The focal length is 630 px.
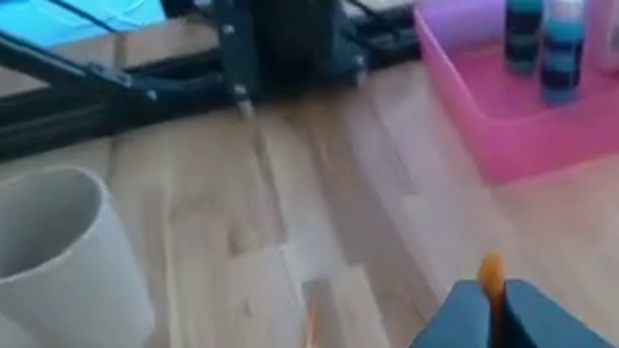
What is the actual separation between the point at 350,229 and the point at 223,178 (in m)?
0.121

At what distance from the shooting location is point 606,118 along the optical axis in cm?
42.9

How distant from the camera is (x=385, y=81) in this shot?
583mm

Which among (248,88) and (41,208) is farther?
(248,88)

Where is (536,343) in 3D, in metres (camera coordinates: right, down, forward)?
(0.028, 0.021, 0.074)

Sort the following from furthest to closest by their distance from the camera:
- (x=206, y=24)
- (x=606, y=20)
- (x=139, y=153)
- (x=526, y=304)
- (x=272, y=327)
(x=206, y=24), (x=139, y=153), (x=606, y=20), (x=272, y=327), (x=526, y=304)

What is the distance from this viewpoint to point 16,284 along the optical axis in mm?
340

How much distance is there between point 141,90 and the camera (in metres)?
0.580

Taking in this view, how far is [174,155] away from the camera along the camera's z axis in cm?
55.9

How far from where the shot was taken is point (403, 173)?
49.3cm

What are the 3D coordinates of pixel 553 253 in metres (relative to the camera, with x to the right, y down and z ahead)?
(0.165, 0.054, 0.407)

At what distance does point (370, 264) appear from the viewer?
434 mm

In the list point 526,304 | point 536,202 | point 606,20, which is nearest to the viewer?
point 526,304

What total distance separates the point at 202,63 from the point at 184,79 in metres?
0.022

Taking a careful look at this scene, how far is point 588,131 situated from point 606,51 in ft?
0.407

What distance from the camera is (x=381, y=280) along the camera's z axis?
0.422m

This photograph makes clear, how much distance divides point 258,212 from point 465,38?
0.824 ft

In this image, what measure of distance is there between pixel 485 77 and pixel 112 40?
389 millimetres

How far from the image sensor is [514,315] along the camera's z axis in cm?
8.3

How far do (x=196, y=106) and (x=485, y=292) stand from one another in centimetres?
51.9

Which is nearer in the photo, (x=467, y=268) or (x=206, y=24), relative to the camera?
(x=467, y=268)

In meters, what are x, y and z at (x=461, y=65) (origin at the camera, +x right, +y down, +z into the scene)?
(0.141, -0.101, 0.577)

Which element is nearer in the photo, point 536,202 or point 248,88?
point 536,202
